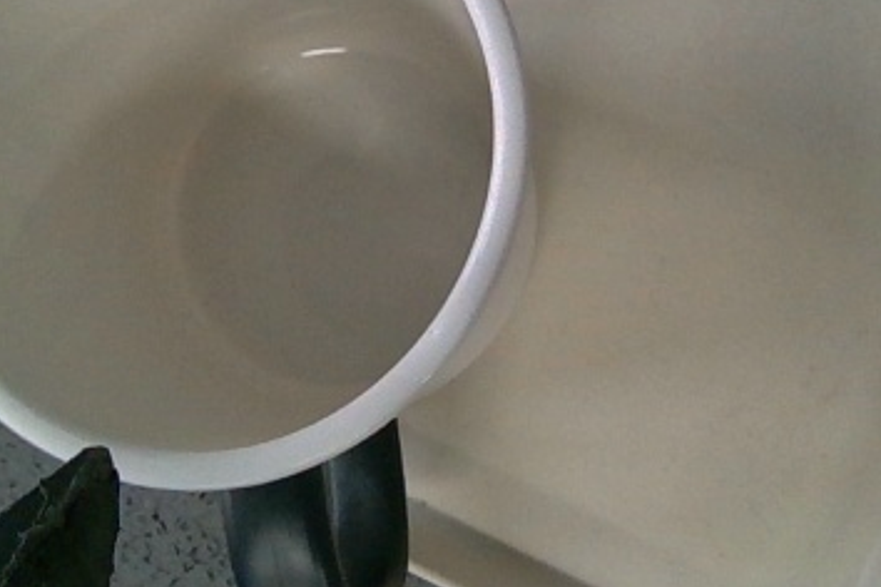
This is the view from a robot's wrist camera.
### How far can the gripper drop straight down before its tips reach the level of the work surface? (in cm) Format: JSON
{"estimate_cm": 11.2}

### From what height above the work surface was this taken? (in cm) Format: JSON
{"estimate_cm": 21.4}

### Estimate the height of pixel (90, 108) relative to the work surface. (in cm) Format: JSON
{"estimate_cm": 5.2}

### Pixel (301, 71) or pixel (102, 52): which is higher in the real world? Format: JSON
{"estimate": "pixel (102, 52)"}

